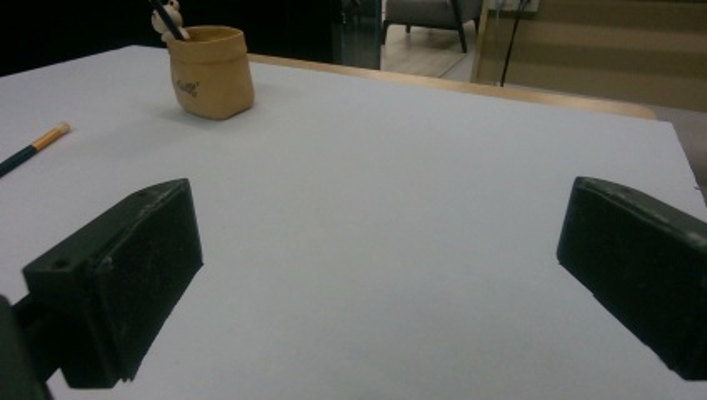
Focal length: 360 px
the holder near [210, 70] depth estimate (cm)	34
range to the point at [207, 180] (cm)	28
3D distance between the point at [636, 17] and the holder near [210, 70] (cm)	146
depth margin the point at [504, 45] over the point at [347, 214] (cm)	119
